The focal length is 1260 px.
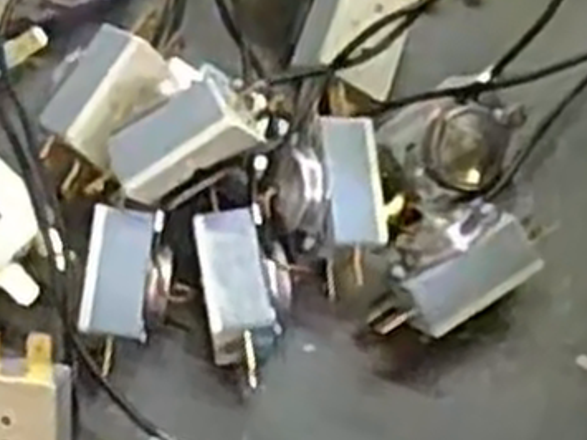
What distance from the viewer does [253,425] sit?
0.367 metres

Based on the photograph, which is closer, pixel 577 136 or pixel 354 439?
pixel 354 439

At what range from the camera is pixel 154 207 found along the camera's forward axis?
1.187 feet

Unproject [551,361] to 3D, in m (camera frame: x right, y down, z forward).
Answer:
(0.074, 0.041, 0.375)

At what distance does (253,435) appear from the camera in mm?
365

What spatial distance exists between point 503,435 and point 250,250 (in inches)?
3.50

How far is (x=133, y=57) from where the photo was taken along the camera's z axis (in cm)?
36.7

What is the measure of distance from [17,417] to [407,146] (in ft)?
0.449

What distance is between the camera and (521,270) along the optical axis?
0.358m

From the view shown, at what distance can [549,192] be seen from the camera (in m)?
0.398

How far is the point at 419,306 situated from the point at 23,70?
152 mm

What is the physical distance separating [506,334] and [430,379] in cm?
2.7

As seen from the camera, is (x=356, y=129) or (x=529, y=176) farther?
(x=529, y=176)

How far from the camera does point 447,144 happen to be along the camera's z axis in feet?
1.222

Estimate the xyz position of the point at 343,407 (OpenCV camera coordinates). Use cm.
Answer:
(1.4, 5.4, 37.0)

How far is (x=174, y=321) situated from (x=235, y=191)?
0.139 feet

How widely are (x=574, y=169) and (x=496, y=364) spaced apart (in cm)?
6.9

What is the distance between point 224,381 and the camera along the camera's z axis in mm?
372

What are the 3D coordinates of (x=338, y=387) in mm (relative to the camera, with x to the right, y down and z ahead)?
(13, 49, 372)

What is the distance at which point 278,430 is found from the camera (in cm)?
36.6
